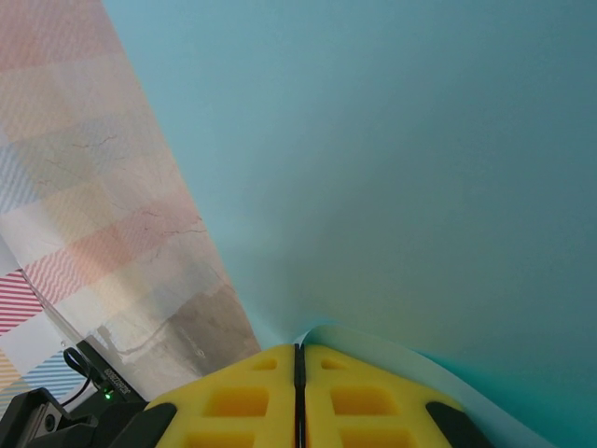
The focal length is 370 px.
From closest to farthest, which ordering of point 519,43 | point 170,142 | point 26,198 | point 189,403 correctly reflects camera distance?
point 519,43
point 189,403
point 170,142
point 26,198

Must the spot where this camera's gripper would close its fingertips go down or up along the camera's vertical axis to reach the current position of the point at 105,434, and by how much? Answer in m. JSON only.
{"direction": "down", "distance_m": 0.032}

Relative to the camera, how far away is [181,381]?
0.206 meters

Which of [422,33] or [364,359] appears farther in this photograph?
[364,359]

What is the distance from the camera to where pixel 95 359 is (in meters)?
0.393

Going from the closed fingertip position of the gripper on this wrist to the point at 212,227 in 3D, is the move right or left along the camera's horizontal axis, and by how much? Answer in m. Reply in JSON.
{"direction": "left", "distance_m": 0.023}

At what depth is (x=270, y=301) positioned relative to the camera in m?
0.097

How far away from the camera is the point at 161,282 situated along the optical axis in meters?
0.146

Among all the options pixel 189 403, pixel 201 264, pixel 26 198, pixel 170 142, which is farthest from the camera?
pixel 26 198

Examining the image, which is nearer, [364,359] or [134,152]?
[364,359]

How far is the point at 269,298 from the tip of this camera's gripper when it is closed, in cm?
1.8

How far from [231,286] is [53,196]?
0.145 m

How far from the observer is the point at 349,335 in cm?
8.0

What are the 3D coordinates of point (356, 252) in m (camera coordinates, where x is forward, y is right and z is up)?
(0.067, 0.012, -0.005)

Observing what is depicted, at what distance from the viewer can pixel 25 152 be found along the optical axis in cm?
18.8

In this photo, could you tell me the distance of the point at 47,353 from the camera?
0.604 metres

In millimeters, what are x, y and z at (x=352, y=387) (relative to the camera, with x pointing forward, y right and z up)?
(69, 11, -31)

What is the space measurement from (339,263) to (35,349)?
0.700m

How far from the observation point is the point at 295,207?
7.2cm

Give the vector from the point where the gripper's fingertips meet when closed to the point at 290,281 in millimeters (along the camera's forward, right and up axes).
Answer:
(-6, -2, 22)

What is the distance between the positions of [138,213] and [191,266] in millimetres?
29

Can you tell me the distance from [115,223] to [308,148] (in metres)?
0.115

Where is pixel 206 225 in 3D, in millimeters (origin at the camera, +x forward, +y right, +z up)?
(100, -24, 0)

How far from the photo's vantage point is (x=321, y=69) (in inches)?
2.13

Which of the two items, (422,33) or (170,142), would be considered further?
(170,142)

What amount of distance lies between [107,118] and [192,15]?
56 mm

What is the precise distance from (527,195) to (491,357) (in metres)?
0.029
